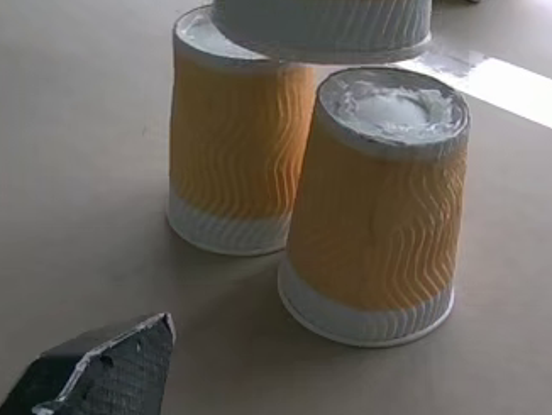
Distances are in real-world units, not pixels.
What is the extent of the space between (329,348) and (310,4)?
0.121m

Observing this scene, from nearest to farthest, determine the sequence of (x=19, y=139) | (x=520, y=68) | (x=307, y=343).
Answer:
(x=307, y=343) → (x=19, y=139) → (x=520, y=68)

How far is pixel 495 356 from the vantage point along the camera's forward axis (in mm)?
242

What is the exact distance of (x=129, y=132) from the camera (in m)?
0.368

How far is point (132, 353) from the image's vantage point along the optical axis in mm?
89

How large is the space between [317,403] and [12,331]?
0.117 metres

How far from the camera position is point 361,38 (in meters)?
0.208

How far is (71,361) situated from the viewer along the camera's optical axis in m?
0.078

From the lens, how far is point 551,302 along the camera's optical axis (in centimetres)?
26.4

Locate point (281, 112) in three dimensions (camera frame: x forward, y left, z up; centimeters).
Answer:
(26.7, -0.3, 3.7)

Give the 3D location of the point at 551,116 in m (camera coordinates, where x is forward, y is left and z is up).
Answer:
(0.388, -0.164, 0.055)

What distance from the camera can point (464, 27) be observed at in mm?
485

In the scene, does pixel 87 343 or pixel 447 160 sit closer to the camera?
pixel 87 343

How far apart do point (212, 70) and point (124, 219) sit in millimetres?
87

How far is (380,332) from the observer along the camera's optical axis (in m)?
0.247

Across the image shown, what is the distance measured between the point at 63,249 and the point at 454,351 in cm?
16.8

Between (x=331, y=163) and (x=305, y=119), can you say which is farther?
(x=305, y=119)

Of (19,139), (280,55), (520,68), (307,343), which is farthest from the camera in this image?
(520,68)

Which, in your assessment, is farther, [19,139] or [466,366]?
[19,139]

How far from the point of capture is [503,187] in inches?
12.99

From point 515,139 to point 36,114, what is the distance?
0.263 meters

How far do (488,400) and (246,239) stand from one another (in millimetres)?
120

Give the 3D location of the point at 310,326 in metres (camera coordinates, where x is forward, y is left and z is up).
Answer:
(0.255, -0.014, -0.046)
